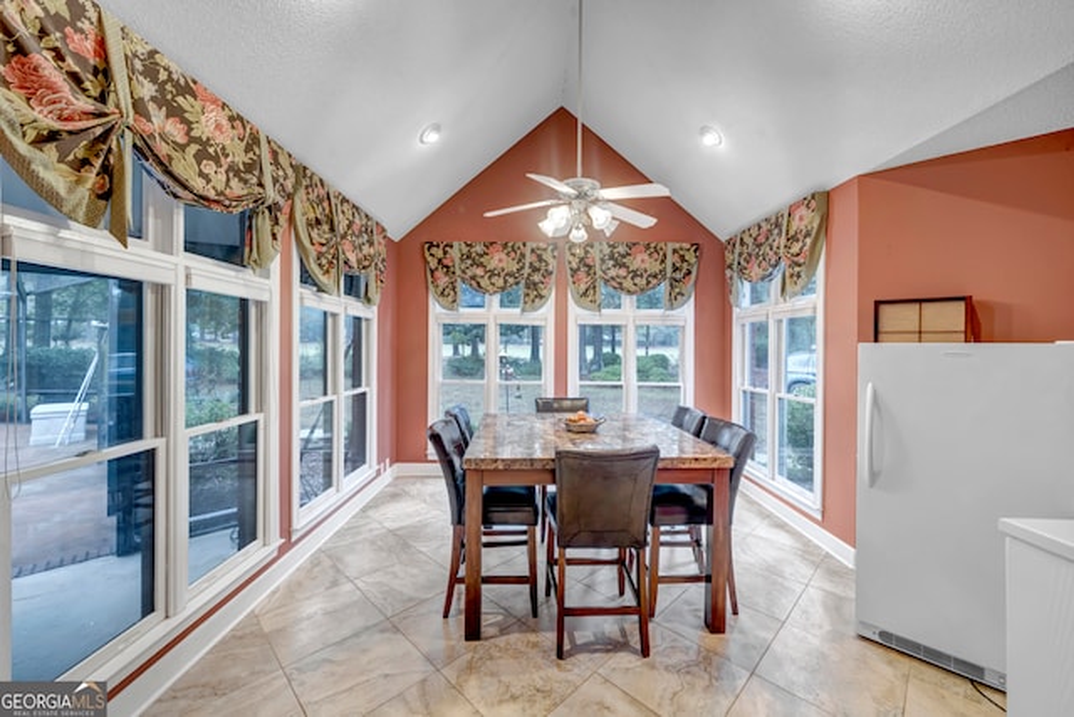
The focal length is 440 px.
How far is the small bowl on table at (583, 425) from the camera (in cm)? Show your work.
Endpoints: (564, 423), (601, 424)
Actual size ≈ 23.7 cm
Size in the image = √((601 - 564)² + (424 - 423)²) = 37 px
Depth = focal length · actual size / size in the image = 440 · 23.7 / 37 = 281.8 cm
